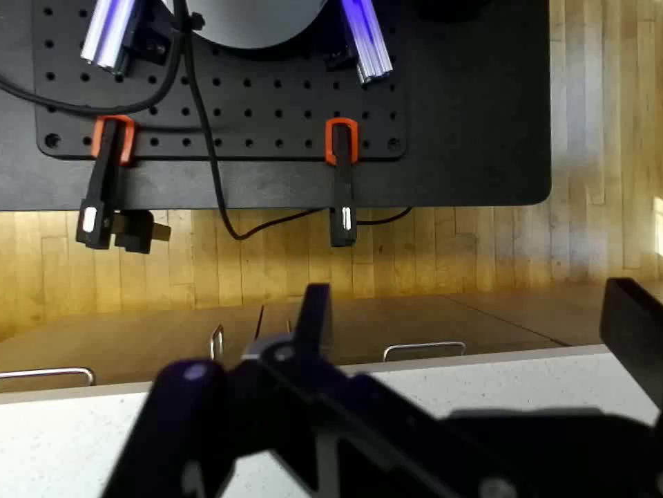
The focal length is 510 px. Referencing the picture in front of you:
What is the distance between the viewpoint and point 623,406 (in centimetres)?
53.0

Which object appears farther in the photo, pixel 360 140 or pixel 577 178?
pixel 577 178

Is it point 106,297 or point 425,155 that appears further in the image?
point 106,297

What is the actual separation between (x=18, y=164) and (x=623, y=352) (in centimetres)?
44.4

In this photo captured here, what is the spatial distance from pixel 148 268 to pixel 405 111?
103.0 centimetres

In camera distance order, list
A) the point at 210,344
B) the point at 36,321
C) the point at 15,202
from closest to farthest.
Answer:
the point at 15,202, the point at 210,344, the point at 36,321

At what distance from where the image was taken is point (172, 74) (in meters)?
0.375

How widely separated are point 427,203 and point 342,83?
0.131 meters

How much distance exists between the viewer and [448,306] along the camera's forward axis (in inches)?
41.33

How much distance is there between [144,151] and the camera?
42.1 cm

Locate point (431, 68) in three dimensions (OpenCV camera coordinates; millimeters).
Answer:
(93, -167, 463)

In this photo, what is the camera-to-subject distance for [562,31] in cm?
146.9

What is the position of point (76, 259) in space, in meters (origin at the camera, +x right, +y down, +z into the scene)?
(-0.627, 0.025, 1.306)

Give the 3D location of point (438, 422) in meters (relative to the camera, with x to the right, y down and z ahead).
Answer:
(0.019, 0.030, 0.087)

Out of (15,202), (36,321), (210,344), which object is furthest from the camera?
(36,321)

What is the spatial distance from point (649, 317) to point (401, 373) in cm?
38.2

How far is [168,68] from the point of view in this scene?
401 mm

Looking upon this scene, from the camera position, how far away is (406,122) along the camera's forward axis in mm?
457

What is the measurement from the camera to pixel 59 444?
45.1cm

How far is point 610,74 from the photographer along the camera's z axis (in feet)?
4.905

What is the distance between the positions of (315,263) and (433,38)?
0.950 metres

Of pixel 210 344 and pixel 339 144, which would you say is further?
pixel 210 344

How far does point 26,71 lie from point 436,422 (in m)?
0.457
